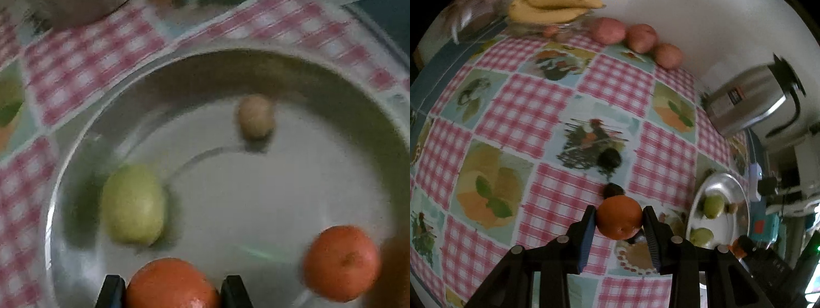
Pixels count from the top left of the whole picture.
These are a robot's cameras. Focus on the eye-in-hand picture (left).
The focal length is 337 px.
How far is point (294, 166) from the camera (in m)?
0.20
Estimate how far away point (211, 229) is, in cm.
20.3
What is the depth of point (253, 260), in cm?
19.1
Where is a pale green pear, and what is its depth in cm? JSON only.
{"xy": [133, 210], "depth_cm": 18.4}
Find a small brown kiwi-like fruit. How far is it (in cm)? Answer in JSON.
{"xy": [255, 117], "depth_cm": 19.2}
